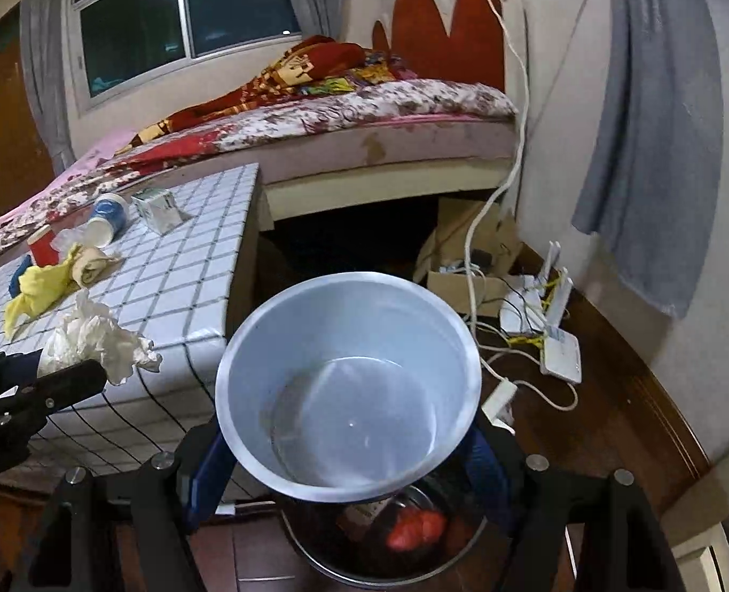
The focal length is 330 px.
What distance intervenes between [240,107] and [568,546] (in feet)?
6.059

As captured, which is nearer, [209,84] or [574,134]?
[574,134]

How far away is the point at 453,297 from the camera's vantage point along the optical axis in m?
0.817

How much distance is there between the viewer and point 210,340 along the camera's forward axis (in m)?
0.208

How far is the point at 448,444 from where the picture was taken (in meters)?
0.078

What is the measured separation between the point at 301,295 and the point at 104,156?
5.665ft

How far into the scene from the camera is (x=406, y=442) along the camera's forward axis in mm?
110

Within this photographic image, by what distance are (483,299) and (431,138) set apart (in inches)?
16.87

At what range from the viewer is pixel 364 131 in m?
0.703

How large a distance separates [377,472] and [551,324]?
2.526 ft

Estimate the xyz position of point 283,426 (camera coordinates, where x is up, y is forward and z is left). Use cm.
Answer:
(-5.0, 11.6, 3.1)

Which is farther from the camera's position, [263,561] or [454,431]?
[263,561]

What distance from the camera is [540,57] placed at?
620mm

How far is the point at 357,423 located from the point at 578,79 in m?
0.890

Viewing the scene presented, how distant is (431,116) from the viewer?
2.419 ft

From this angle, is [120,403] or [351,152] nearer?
[120,403]

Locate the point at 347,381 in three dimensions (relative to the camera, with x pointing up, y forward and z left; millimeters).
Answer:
(-35, 132, 7)

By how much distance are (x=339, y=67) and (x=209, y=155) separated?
927 mm

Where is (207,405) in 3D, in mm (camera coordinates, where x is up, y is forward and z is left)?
(-89, 234, 127)

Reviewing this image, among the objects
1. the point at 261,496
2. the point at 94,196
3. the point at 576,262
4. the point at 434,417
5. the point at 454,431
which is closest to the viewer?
the point at 454,431

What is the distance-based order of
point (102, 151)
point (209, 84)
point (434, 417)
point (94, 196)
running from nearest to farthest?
point (434, 417), point (94, 196), point (102, 151), point (209, 84)

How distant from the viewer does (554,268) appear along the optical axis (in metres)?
0.856

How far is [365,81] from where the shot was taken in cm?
123.1
